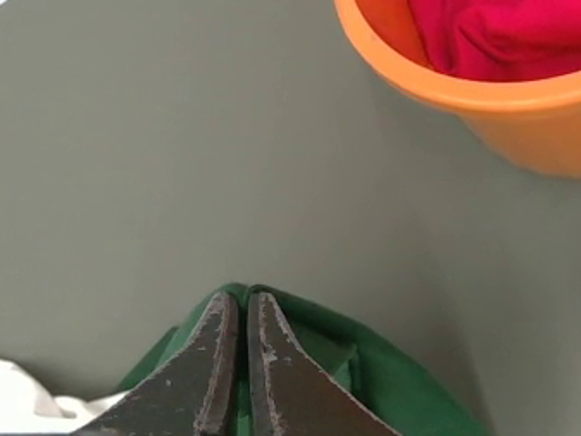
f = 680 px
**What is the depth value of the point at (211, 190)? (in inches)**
about 18.3 inches

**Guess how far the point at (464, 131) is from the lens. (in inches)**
about 15.5 inches

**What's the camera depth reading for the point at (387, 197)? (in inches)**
about 16.0 inches

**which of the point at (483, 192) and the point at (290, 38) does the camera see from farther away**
the point at (290, 38)

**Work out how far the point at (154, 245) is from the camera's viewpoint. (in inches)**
about 18.8 inches

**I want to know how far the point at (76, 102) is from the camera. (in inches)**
about 21.5 inches

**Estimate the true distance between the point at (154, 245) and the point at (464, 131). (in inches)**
about 8.8 inches

